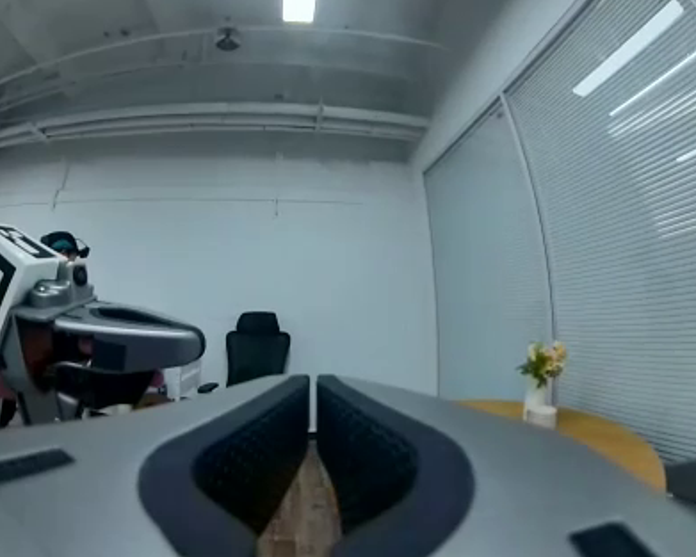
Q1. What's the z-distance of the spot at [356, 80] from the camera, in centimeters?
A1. 233.2cm

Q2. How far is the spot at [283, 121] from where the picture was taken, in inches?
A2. 77.9in

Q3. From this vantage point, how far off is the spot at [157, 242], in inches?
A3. 79.9in

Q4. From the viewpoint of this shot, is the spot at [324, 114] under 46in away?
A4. no

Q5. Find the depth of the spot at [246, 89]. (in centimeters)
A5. 215.5cm

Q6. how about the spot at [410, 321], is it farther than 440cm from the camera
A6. no

